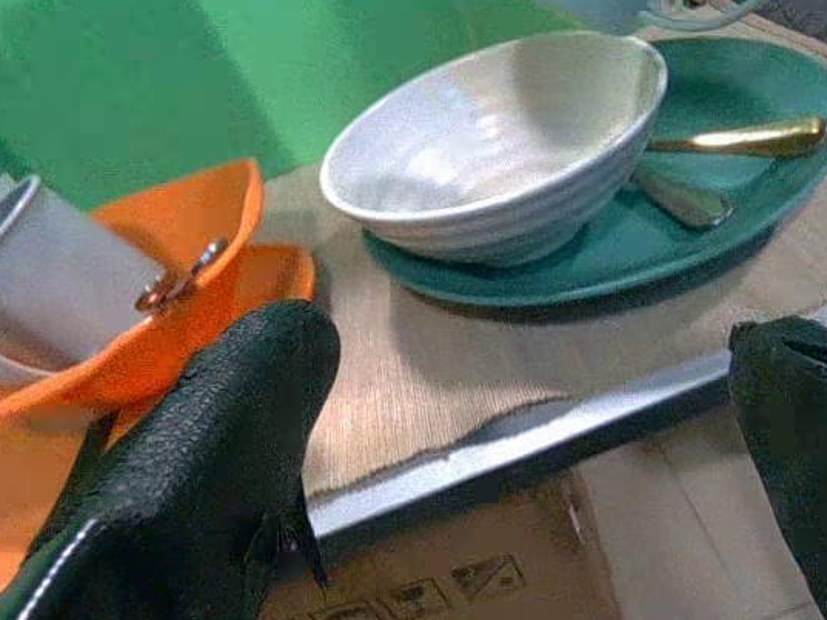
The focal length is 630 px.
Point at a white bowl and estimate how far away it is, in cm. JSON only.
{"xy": [482, 162], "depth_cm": 31.6}
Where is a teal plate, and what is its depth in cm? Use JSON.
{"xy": [729, 82], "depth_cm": 30.1}
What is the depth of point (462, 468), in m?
0.221
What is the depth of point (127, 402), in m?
0.298
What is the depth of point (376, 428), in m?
0.243
